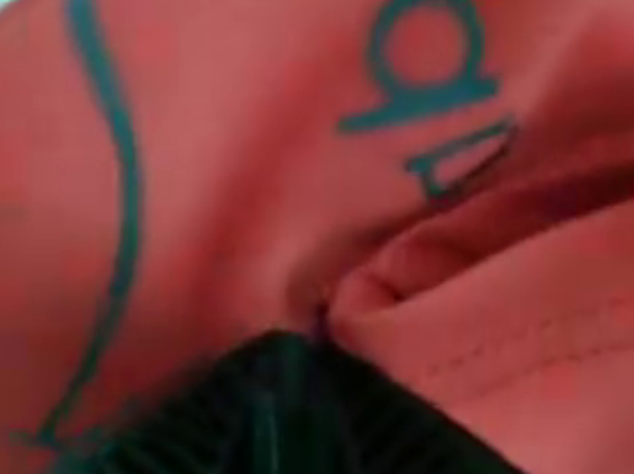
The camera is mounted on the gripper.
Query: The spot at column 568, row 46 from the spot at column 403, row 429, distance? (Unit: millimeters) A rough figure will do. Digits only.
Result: 52
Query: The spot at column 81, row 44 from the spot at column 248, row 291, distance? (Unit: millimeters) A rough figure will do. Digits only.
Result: 38
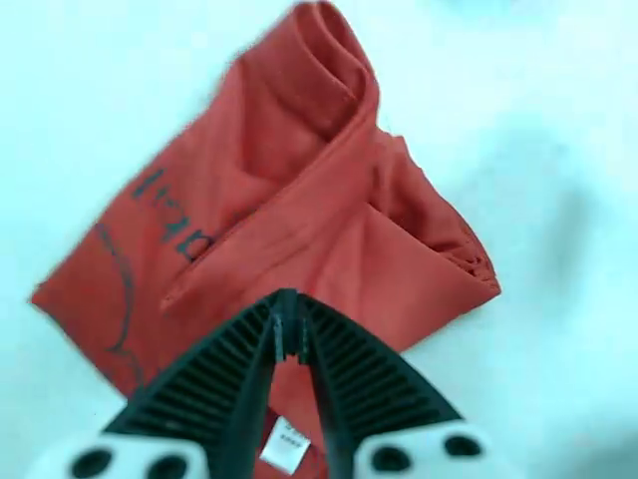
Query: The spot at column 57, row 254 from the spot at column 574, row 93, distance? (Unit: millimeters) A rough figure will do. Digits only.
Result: 239
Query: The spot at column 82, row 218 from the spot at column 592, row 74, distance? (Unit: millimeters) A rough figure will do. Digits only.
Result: 229
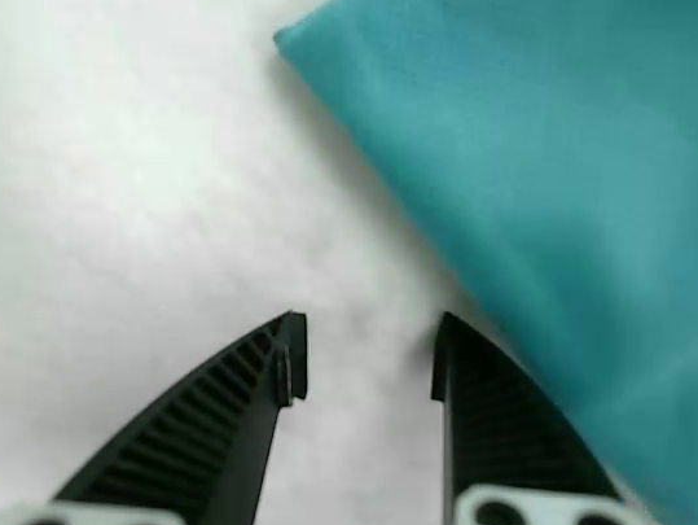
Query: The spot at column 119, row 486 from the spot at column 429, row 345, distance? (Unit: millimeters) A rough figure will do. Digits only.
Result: 100
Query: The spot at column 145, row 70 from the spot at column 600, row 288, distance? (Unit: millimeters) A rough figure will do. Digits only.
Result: 123
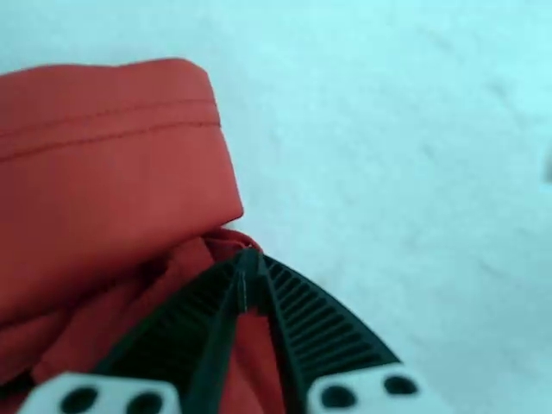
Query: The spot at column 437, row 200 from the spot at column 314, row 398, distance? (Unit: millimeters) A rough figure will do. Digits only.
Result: 107
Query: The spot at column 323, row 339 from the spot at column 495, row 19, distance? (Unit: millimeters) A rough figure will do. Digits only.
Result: 127
